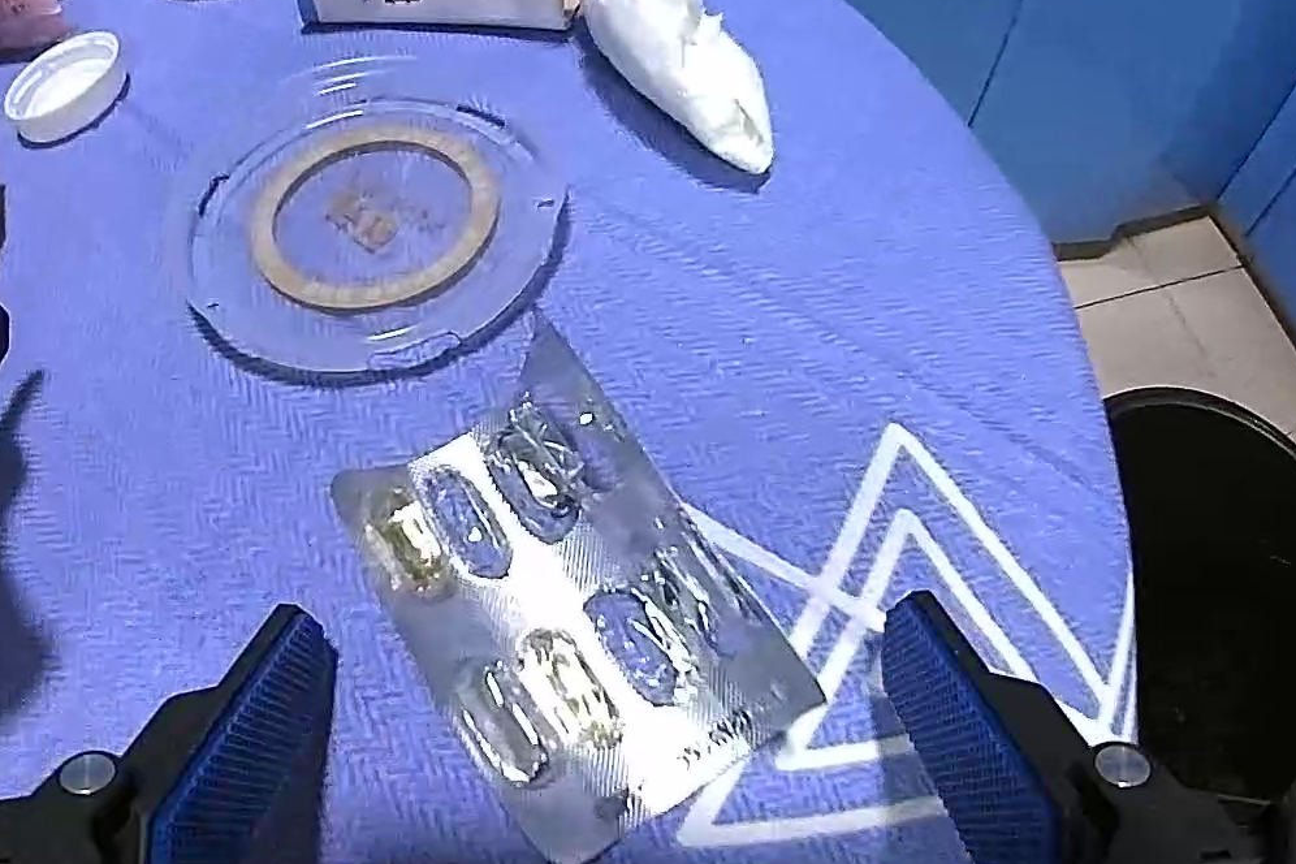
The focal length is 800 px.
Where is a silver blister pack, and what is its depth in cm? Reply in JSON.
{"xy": [600, 659], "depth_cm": 11.9}
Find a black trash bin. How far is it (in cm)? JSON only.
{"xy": [1257, 612], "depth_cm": 25.5}
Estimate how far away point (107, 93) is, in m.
0.183
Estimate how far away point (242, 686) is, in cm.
8.9
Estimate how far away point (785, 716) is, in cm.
11.4
